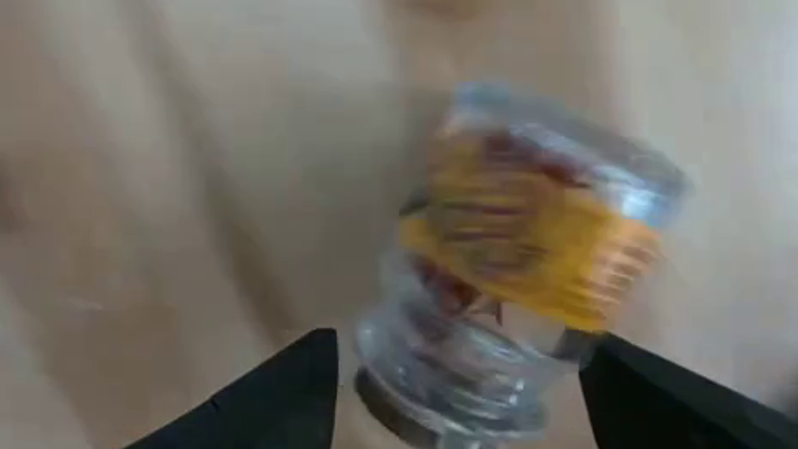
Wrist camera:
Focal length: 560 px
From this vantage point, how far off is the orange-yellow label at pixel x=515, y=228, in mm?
Depth: 92 mm.
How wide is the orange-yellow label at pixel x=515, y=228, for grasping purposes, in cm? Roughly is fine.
About 2 cm across.
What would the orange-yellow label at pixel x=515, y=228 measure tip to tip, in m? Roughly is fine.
Maybe 0.04 m.
